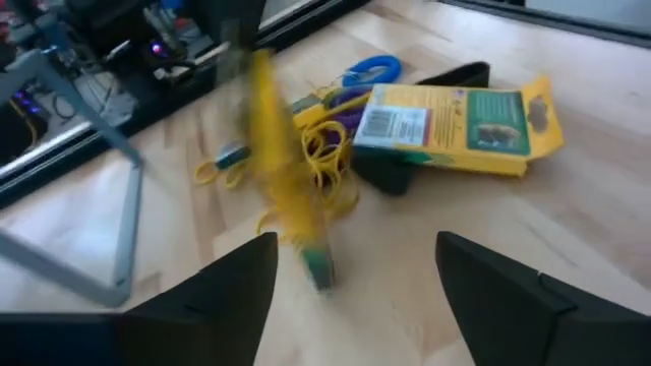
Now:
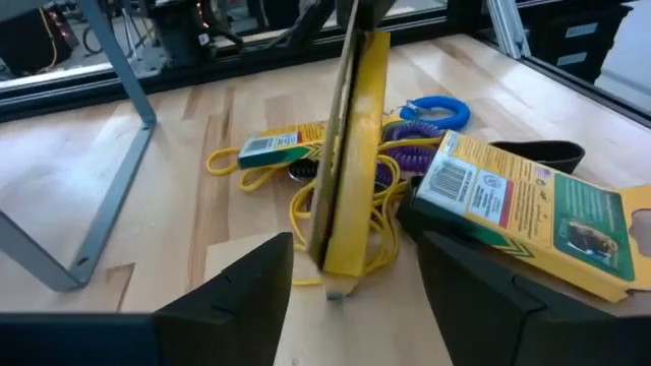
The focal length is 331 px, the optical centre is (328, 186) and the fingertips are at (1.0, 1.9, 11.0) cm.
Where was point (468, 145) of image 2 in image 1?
[392, 92]
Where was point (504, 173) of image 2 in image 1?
[424, 104]
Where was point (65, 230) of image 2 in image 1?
[97, 266]
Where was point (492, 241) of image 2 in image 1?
[420, 159]
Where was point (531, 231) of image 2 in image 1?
[448, 142]
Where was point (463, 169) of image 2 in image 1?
[389, 112]
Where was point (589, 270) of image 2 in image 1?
[498, 157]
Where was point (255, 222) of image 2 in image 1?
[245, 208]
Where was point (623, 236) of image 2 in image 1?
[522, 123]
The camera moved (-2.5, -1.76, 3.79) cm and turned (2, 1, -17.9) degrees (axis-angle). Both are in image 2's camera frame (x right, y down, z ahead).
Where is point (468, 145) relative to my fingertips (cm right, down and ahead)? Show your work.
Match in image 1: (392, 92)
Lens distortion: small
Without the rotation = (392, 92) rotated by (-2, -1, 17.9) degrees = (409, 127)
Parallax in x = 409 - 468 = -59 px
Pixels from centre = 409 - 328 = 81 px
Depth = (focal length * move right - pixels from centre * move ahead) / parallax = (331 * (-2.5) - 81 * 3.79) / (-59) = (-827.5 - 306.99) / (-59) = -1134.49 / (-59) = 19.2 cm
Right of the camera = (x - centre x) * depth / focal length = (468 - 328) * 19.2 / 331 = 8.1 cm
Down from the camera = (y - centre y) * depth / focal length = (145 - 186) * 19.2 / 331 = -2.4 cm
Offset = (right, down, depth) - fingertips = (8.1, -2.4, 19.2) - (1.0, 1.9, 11.0) = (7.1, -4.3, 8.2) cm
Between the fingers? no
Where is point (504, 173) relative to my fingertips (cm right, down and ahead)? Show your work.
Match in image 1: (424, 104)
Lens distortion: small
Without the rotation = (424, 104) rotated by (-2, -1, 17.9) degrees = (436, 148)
Parallax in x = 436 - 504 = -68 px
Pixels from centre = 436 - 328 = 108 px
Depth = (focal length * move right - pixels from centre * move ahead) / parallax = (331 * (-2.5) - 108 * 3.79) / (-68) = (-827.5 - 409.32) / (-68) = -1236.82 / (-68) = 18.2 cm
Right of the camera = (x - centre x) * depth / focal length = (504 - 328) * 18.2 / 331 = 9.7 cm
Down from the camera = (y - centre y) * depth / focal length = (173 - 186) * 18.2 / 331 = -0.7 cm
Offset = (right, down, depth) - fingertips = (9.7, -0.7, 18.2) - (1.0, 1.9, 11.0) = (8.7, -2.6, 7.2) cm
Between the fingers? no
